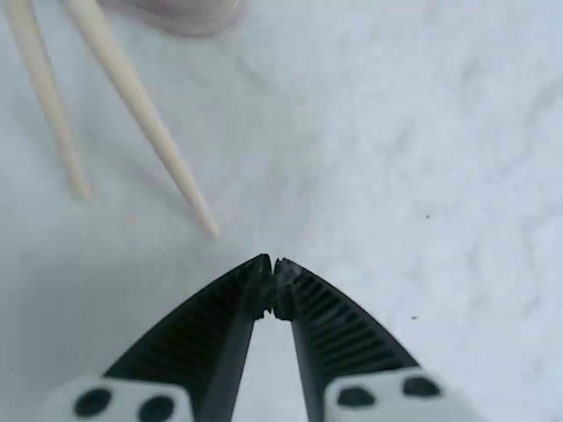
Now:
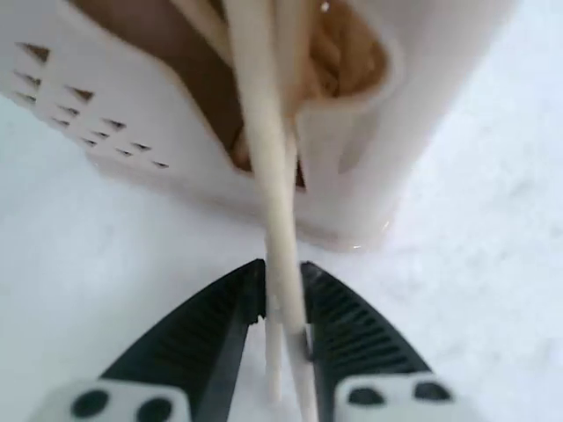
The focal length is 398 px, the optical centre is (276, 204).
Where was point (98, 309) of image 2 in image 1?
out of view
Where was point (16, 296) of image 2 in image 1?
out of view
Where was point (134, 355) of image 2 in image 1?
on the gripper
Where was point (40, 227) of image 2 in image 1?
out of view
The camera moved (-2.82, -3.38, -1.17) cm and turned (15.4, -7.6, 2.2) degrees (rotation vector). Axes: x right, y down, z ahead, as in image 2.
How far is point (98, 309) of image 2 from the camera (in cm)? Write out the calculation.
In image 1: out of view, so can't triangulate
Estimated depth ≈ 17.9 cm
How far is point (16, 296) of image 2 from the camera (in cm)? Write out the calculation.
In image 1: out of view, so can't triangulate
Estimated depth ≈ 18.4 cm
